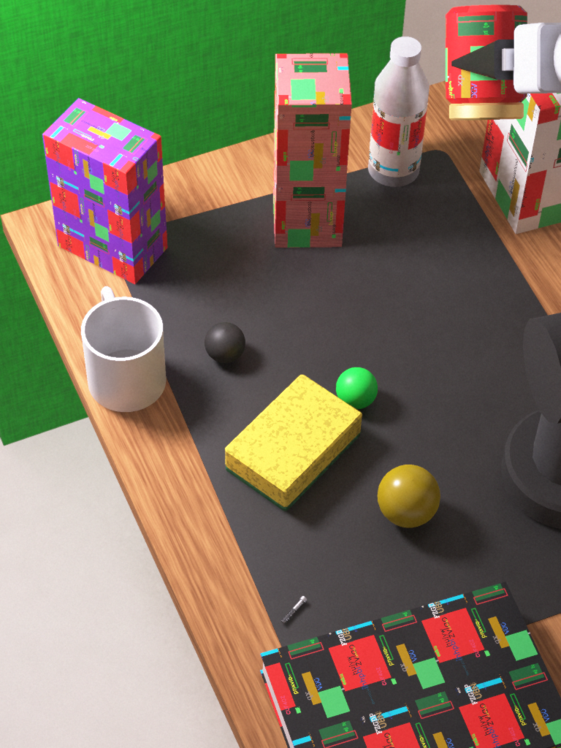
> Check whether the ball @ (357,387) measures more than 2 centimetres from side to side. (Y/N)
Y
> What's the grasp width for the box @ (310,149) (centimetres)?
7 centimetres
